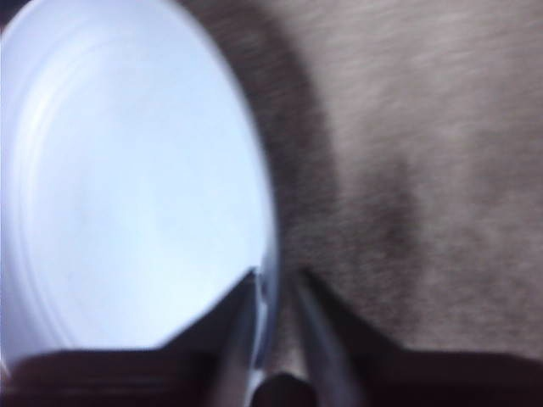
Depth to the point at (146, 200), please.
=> Looks like 0.158 m.
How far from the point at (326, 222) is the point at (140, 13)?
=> 0.110 m
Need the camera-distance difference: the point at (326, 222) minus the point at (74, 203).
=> Something like -0.044 m.
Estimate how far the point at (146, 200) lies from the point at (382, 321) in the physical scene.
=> Straight line: 0.102 m.
